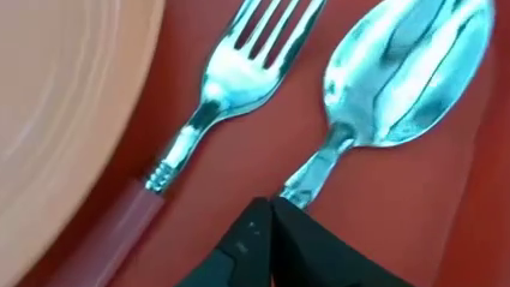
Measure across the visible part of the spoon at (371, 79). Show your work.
Physical size ≈ 4.2 cm
Endpoints: (336, 48), (428, 129)
Size in the image = √((428 − 336)² + (129 − 48)²) = 123 px
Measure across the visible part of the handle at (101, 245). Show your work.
Physical size ≈ 1.4 cm
Endpoints: (88, 234), (122, 261)
Size in the image = √((122 − 88)² + (261 − 234)²) = 43 px
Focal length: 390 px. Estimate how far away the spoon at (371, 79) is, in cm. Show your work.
Depth = focal length × physical size / size in the image = 390 × 4.2 / 123 = 13.3 cm
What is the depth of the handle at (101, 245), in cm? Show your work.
Depth = focal length × physical size / size in the image = 390 × 1.4 / 43 = 12.7 cm
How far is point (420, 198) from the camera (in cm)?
13.7
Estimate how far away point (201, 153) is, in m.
0.14
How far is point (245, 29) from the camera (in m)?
0.14
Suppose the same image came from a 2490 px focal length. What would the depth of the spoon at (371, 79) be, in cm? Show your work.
Depth = focal length × physical size / size in the image = 2490 × 4.2 / 123 = 85.0 cm
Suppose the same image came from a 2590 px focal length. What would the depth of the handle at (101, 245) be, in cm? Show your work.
Depth = focal length × physical size / size in the image = 2590 × 1.4 / 43 = 84.3 cm
